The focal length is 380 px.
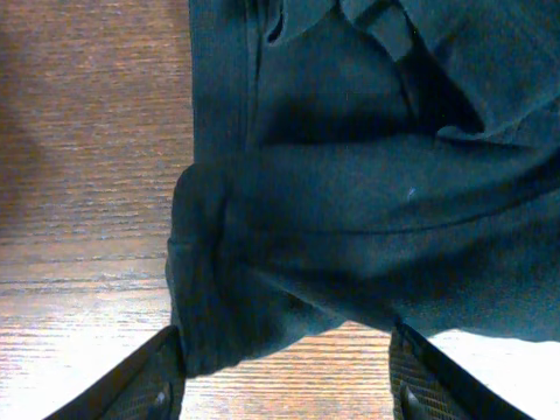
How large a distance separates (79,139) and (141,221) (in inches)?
1.45

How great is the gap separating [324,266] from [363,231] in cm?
1.8

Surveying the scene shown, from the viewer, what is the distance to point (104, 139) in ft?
0.45

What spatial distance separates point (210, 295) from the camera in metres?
0.13

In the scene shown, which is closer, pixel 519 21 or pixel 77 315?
pixel 519 21

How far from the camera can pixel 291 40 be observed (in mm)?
124

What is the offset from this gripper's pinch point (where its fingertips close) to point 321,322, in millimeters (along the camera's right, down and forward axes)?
(13, 6, 37)

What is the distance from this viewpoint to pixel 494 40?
0.12 meters

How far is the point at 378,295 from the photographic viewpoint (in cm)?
12.7

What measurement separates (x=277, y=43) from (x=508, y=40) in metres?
0.07

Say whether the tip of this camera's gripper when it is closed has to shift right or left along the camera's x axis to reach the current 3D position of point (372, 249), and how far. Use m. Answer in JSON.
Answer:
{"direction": "right", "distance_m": 0.030}

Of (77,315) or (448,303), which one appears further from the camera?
(77,315)

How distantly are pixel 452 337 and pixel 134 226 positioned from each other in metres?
0.12

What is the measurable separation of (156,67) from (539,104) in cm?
12.7

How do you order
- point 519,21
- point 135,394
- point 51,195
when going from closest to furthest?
point 135,394
point 519,21
point 51,195

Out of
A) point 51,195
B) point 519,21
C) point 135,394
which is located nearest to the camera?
point 135,394

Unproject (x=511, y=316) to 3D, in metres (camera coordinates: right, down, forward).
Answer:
(0.077, 0.035, 0.122)

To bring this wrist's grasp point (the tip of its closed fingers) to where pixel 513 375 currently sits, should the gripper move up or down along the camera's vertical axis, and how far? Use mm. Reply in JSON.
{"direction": "down", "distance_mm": 26}

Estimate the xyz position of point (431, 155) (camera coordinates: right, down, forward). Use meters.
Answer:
(0.049, -0.017, 0.121)

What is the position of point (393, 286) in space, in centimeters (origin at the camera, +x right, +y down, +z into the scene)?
(3.8, 2.6, 12.7)

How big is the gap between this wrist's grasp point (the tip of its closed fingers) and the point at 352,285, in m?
0.04

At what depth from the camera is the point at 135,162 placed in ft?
0.45

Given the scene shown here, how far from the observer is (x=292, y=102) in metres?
0.13

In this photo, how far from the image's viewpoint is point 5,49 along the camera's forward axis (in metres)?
0.14

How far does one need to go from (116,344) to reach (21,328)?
0.04m

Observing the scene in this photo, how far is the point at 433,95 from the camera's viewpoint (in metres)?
0.12
